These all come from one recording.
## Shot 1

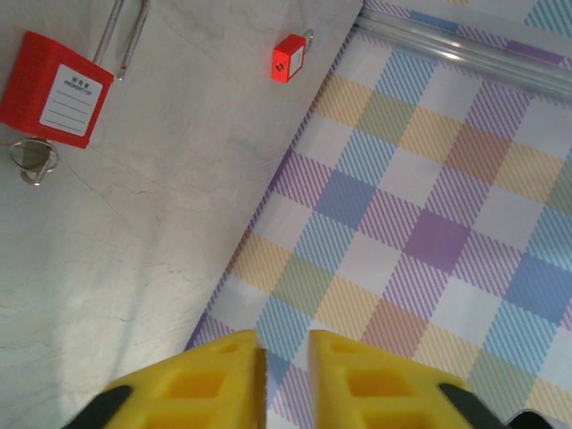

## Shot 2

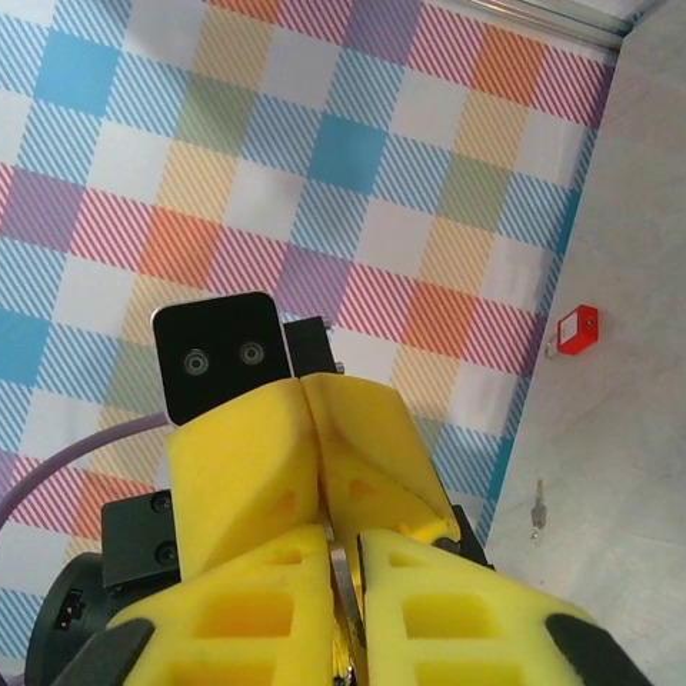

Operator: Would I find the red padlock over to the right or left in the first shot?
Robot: left
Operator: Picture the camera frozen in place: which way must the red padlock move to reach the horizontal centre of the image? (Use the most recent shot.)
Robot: left
